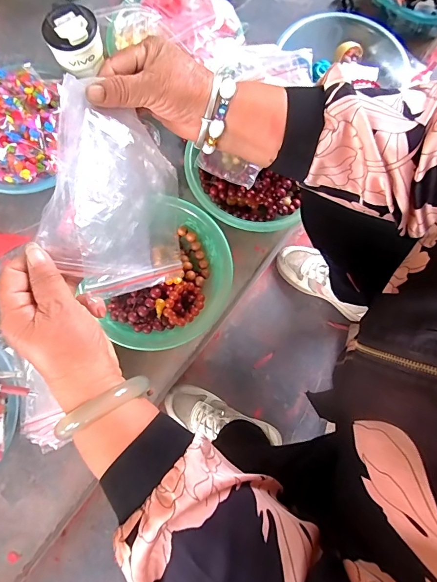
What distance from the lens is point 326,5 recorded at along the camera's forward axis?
0.772 m

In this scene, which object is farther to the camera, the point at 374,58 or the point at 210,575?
the point at 374,58

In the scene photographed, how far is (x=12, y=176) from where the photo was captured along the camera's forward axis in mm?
547

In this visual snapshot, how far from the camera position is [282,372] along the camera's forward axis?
77.8cm

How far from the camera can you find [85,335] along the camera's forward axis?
254mm

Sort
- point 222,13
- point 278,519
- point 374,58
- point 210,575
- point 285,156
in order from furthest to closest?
point 374,58 → point 222,13 → point 285,156 → point 278,519 → point 210,575

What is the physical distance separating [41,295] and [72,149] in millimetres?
117

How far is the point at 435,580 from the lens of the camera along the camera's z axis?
191 millimetres

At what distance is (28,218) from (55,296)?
1.453 ft

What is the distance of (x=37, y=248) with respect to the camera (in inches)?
10.37

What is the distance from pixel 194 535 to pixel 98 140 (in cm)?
29.5

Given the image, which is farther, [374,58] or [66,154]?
[374,58]

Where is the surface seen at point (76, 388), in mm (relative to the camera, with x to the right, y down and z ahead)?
(-100, 68, 249)

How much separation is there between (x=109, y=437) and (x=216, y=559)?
0.101 meters

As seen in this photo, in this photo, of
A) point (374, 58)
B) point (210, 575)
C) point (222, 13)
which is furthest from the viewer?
point (374, 58)

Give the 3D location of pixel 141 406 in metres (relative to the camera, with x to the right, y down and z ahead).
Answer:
(-0.058, 0.084, 0.266)

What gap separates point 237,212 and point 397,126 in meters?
0.321

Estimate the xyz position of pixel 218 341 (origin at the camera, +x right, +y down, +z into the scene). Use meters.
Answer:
(-0.006, 0.109, 0.788)

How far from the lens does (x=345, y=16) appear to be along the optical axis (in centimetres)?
67.7

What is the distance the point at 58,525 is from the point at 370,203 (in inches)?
23.97

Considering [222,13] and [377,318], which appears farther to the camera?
[222,13]

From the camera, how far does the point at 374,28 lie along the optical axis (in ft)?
2.248

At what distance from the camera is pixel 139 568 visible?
218 mm
